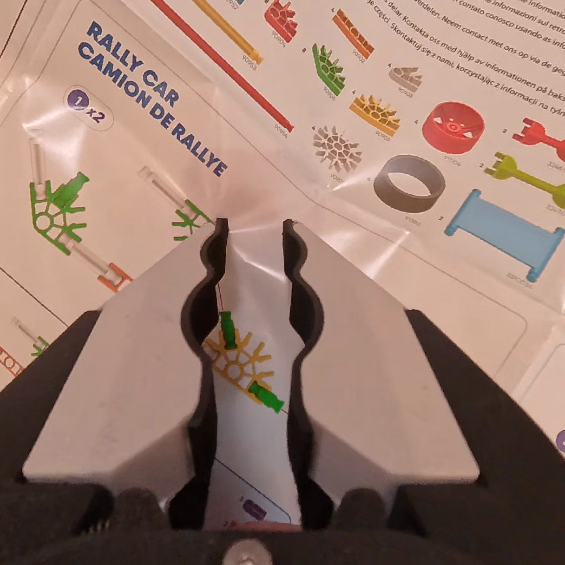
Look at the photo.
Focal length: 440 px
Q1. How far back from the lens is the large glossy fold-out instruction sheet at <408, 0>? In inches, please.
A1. 6.5 in.

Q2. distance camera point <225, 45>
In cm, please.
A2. 13.4 cm.

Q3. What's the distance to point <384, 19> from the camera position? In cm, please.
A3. 16.3 cm.

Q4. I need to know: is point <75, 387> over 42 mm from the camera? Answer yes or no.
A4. Yes.

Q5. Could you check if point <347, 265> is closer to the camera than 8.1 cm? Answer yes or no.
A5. No.

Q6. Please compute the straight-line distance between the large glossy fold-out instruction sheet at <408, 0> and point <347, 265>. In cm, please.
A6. 12.1 cm.

